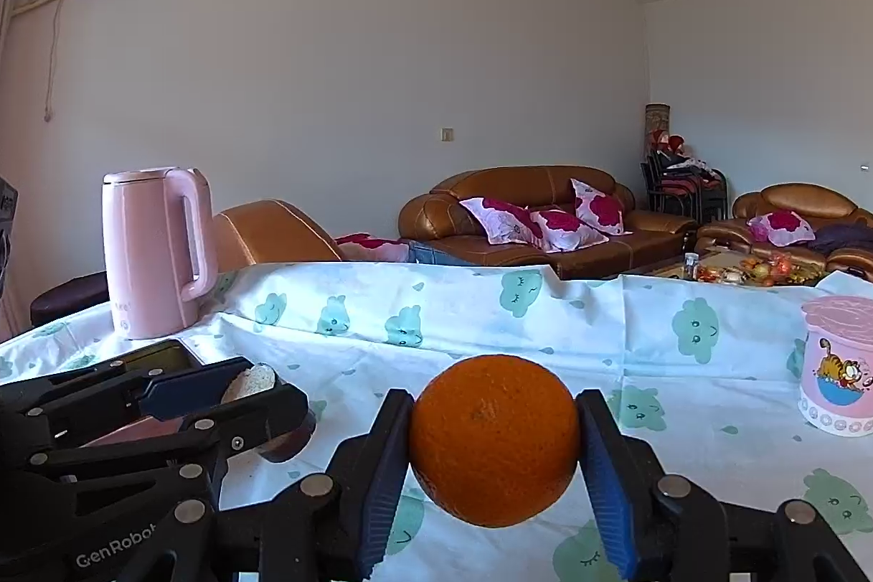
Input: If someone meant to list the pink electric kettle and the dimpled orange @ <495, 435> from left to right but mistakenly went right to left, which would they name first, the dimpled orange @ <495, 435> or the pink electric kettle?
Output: the dimpled orange
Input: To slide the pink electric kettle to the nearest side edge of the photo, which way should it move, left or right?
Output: left
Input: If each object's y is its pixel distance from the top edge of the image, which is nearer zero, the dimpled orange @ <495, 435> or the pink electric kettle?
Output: the pink electric kettle
